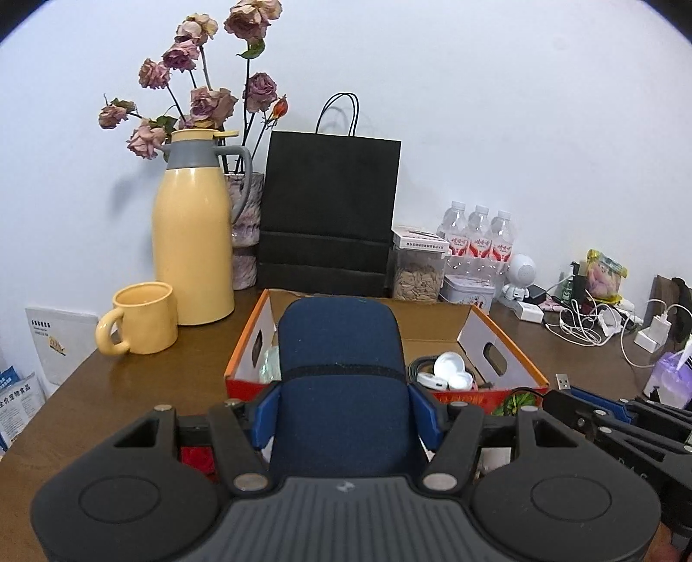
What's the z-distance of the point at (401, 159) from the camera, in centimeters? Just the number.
65.2
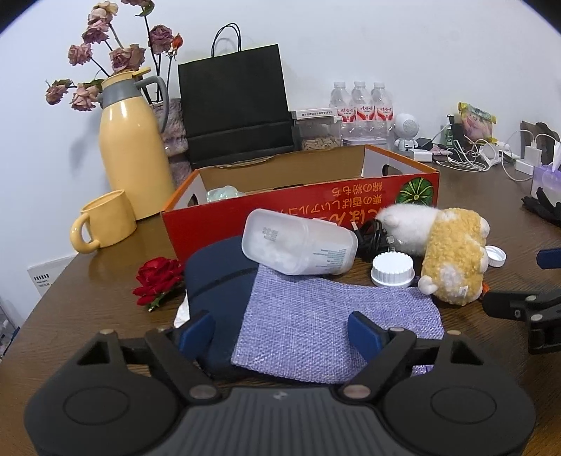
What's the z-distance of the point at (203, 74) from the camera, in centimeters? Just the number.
53.5
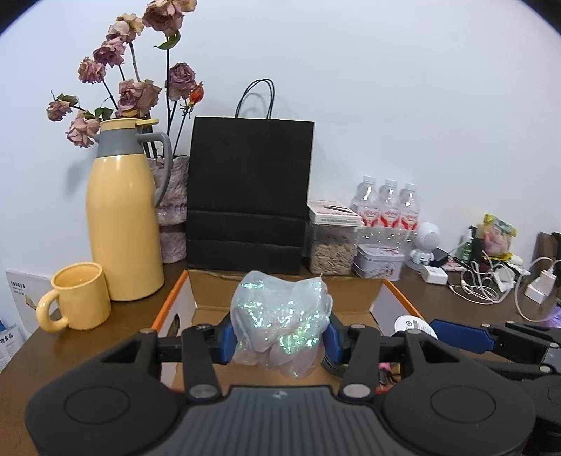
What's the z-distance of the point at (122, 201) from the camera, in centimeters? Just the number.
35.2
